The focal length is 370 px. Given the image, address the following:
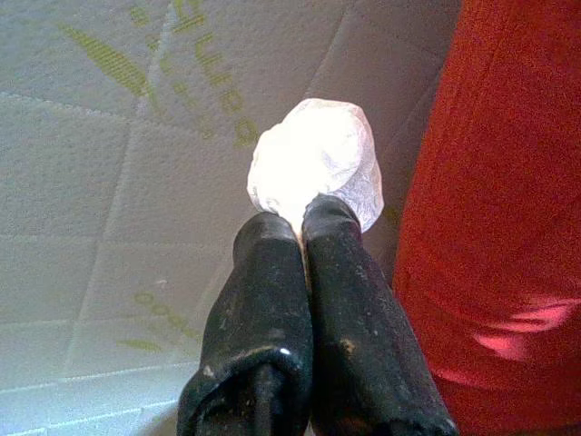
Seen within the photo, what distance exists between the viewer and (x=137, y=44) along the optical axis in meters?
0.188

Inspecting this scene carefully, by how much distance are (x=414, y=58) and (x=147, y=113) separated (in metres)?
0.175

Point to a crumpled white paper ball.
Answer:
[316, 163]

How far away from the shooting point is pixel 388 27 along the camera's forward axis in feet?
0.737

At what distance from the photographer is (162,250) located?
292mm

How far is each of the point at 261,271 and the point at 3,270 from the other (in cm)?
27.9

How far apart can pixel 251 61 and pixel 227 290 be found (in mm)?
179

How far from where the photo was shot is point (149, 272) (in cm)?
30.4

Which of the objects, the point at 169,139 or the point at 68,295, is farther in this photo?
the point at 68,295

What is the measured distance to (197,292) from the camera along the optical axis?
341 millimetres

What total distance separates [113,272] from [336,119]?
10.08 inches

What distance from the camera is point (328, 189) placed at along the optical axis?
97 mm

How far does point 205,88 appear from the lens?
0.704 ft

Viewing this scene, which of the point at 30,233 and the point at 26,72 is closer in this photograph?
the point at 26,72

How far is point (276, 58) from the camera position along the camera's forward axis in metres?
0.216

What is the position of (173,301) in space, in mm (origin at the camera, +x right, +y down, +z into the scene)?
(-109, 80, 340)

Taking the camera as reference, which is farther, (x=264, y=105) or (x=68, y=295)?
(x=68, y=295)

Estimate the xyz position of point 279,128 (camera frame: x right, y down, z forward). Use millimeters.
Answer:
(-4, -26, 109)
